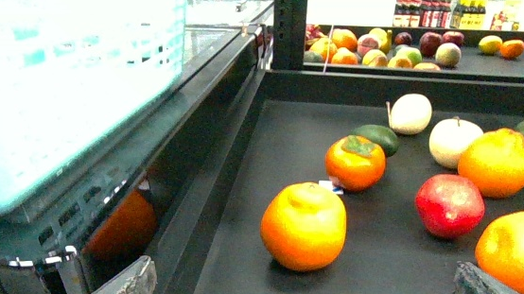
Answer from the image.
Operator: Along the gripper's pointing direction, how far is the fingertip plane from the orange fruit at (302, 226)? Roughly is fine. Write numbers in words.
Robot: twenty-four centimetres
